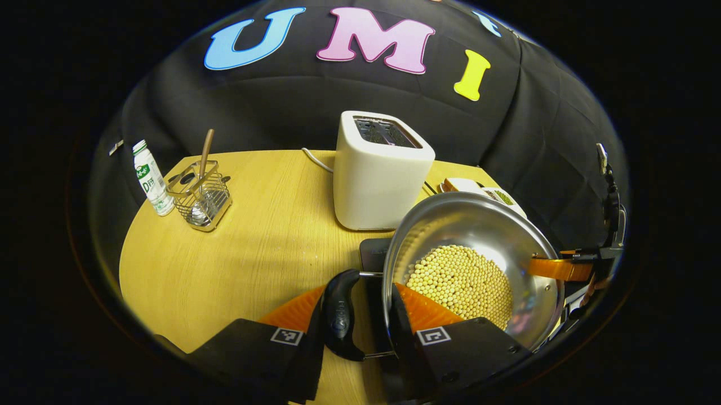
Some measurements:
Q: What is the depth value of the spot at (271, 282) in cm?
A: 20.2
Q: Given the spot at (365, 333) and the spot at (506, 197), return the one farther from the camera.
A: spot at (506, 197)
Q: The spot at (249, 299) — depth in cm?
A: 17.3
Q: In three-dimensional space, how far apart are the spot at (512, 256) and the spot at (282, 81) in cm?
A: 73.4
Q: How far is the spot at (492, 273) from where the picture was taken in cm?
A: 19.7
Q: Tell me the distance between the spot at (492, 273) and the spot at (506, 197). (in cm)
A: 35.3
Q: what is distance of the spot at (282, 81) to the camera
(in cm)
A: 38.2
